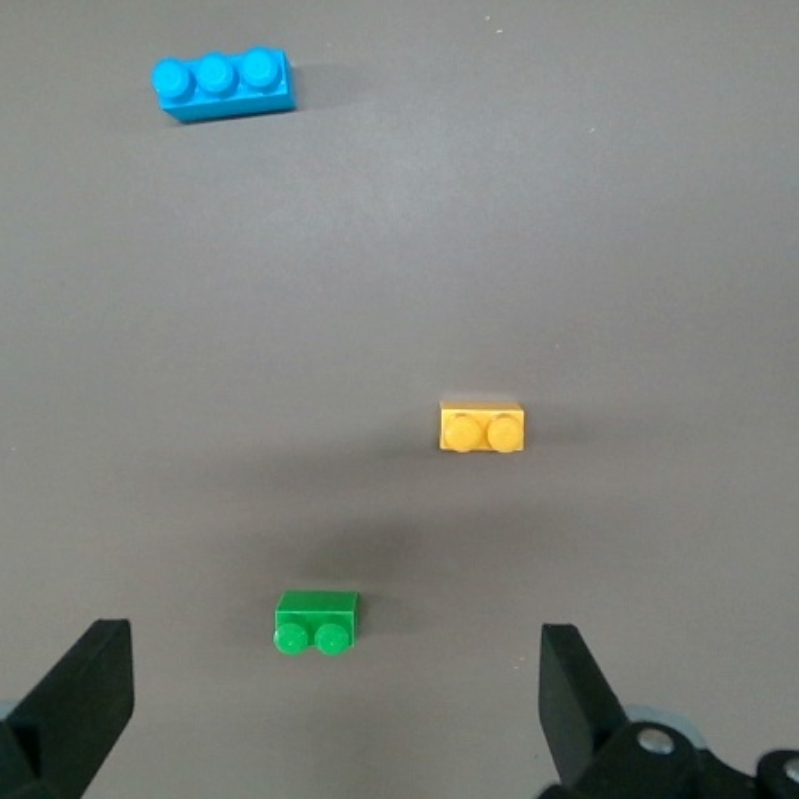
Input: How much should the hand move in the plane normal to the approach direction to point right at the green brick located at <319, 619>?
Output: left by 0.040 meters, down by 0.161 meters
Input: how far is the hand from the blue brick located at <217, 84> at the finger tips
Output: about 0.428 meters
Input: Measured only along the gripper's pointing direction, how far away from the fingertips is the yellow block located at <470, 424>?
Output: about 0.350 meters
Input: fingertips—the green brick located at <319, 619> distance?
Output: about 0.403 meters
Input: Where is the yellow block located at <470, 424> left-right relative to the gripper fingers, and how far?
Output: right by 0.075 meters
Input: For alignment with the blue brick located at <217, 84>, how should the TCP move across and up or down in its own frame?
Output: left by 0.106 meters, up by 0.238 meters
